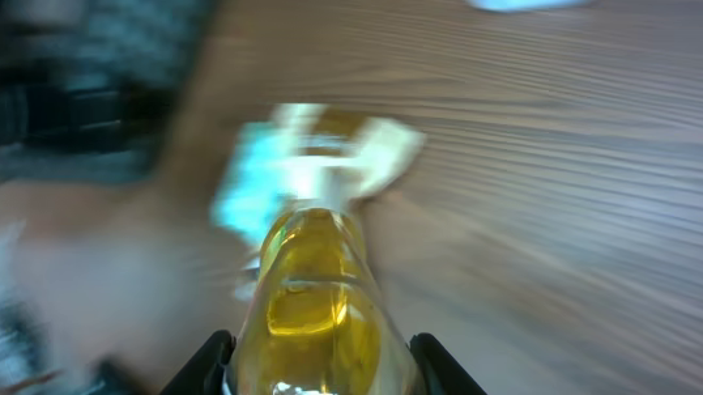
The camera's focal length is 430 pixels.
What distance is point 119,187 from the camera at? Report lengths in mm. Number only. 658
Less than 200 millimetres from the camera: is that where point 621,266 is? no
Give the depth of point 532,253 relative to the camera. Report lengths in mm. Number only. 354
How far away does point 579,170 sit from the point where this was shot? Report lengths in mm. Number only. 347
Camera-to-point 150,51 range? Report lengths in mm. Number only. 512
